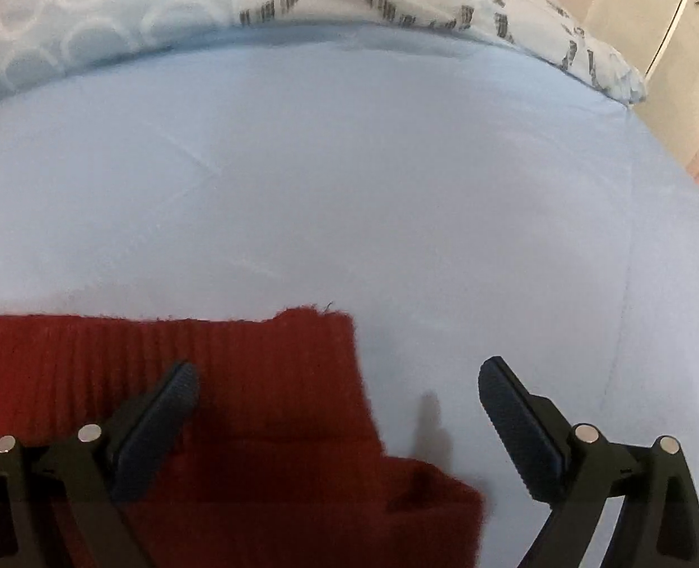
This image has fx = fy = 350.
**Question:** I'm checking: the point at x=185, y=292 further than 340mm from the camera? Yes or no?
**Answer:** no

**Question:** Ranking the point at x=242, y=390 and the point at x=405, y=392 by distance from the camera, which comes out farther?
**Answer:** point at x=405, y=392

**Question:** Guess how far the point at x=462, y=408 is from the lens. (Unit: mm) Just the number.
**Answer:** 138

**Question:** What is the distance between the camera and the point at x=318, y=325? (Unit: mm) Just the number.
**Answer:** 134

